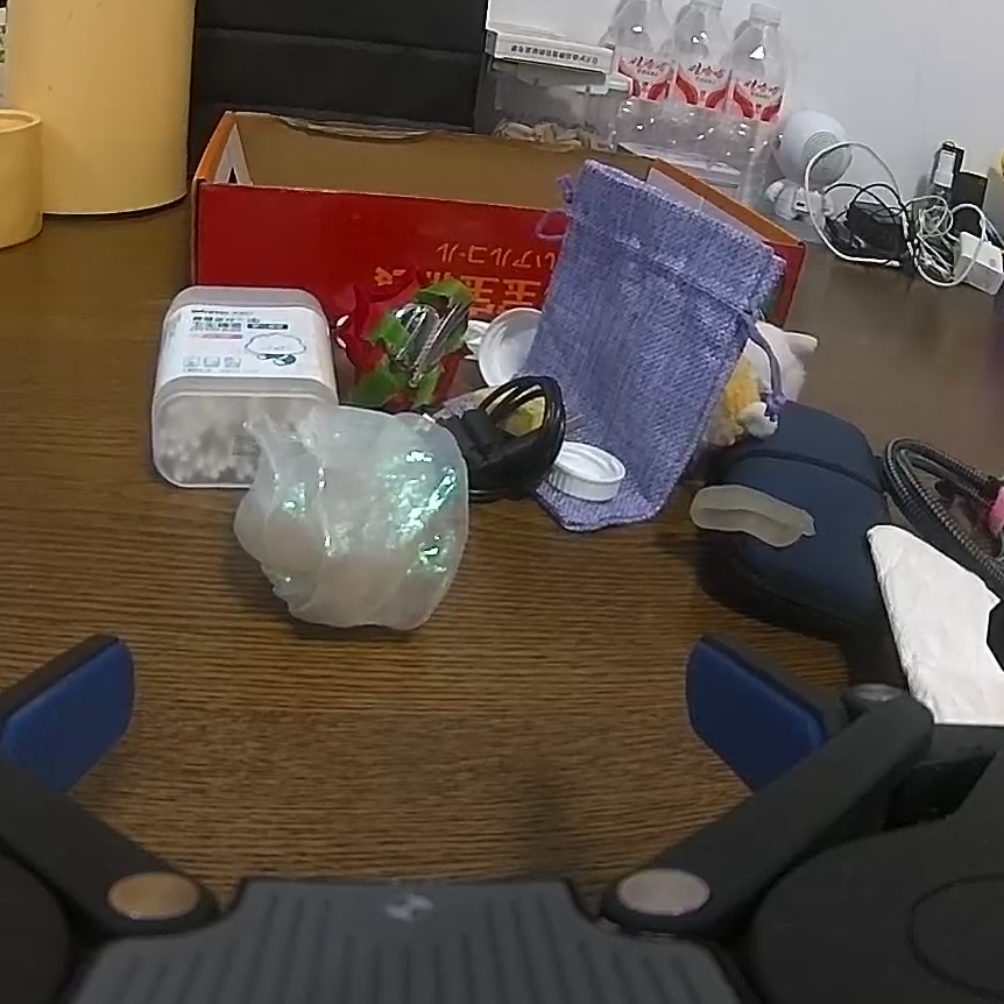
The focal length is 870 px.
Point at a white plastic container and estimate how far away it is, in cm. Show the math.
Pixel: (240, 352)
Edge pixels: (156, 385), (336, 389)
Size in pixels = √((336 − 156)² + (389 − 385)²) = 180 px
Actual size ≈ 6.1 cm
Depth = focal length × actual size / size in pixels = 870 × 6.1 / 180 = 29.5 cm
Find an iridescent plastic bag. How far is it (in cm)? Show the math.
Pixel: (356, 504)
Edge pixels: (240, 504), (466, 531)
Size in pixels = √((466 − 240)² + (531 − 504)²) = 228 px
Actual size ≈ 6.0 cm
Depth = focal length × actual size / size in pixels = 870 × 6.0 / 228 = 22.9 cm
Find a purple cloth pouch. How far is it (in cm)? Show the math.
Pixel: (653, 294)
Edge pixels: (546, 506), (687, 206)
Size in pixels = √((687 − 546)² + (506 − 206)²) = 331 px
Actual size ≈ 12.0 cm
Depth = focal length × actual size / size in pixels = 870 × 12.0 / 331 = 31.5 cm
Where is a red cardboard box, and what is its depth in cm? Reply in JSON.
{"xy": [331, 210], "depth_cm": 40.1}
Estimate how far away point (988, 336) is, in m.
0.624
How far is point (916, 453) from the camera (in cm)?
33.3
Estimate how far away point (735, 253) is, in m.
0.288
